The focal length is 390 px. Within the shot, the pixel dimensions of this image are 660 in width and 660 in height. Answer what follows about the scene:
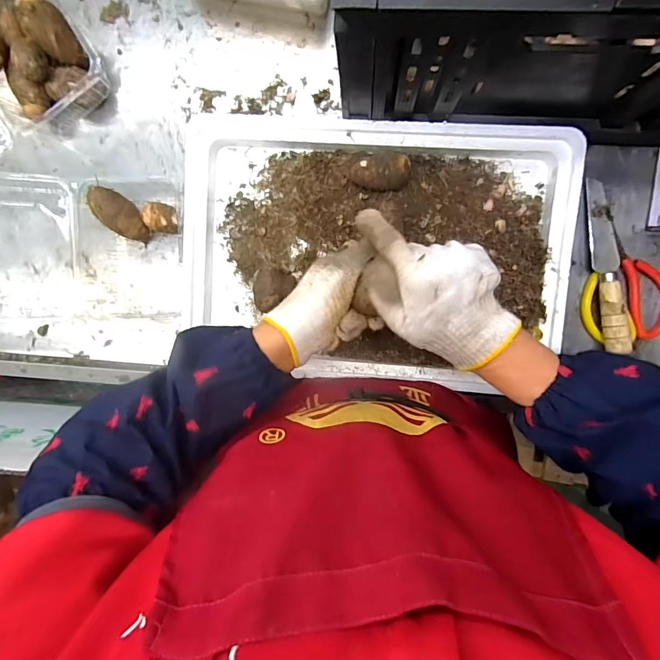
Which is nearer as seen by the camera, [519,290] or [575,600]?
[575,600]

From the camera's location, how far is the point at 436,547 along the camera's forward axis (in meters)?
0.196

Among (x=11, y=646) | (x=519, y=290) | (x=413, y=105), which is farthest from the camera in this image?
(x=519, y=290)

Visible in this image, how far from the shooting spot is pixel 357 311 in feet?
1.145

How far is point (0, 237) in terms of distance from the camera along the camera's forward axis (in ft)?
1.620

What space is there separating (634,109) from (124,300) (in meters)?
0.622

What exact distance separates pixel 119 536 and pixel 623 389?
14.28 inches

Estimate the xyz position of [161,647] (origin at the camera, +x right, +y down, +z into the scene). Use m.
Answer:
(-0.072, 0.136, 0.169)

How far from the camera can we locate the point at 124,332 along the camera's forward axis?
525mm

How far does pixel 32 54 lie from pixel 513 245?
58.4 centimetres

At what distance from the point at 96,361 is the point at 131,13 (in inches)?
17.48

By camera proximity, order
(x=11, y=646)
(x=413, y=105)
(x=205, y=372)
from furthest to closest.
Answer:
(x=413, y=105) > (x=205, y=372) > (x=11, y=646)

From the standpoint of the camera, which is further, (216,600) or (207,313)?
(207,313)

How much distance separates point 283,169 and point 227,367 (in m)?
0.277

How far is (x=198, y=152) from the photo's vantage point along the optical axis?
1.493 feet

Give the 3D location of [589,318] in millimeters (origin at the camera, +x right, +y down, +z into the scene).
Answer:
(314, -13, 477)

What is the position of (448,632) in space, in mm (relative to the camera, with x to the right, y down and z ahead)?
(51, 129, 168)

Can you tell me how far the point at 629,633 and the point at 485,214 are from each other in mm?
393

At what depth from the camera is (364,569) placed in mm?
195

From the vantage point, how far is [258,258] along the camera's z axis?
1.589 ft

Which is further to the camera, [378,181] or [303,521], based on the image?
[378,181]

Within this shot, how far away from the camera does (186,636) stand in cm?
17.3

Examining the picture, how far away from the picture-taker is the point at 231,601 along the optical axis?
0.184 meters
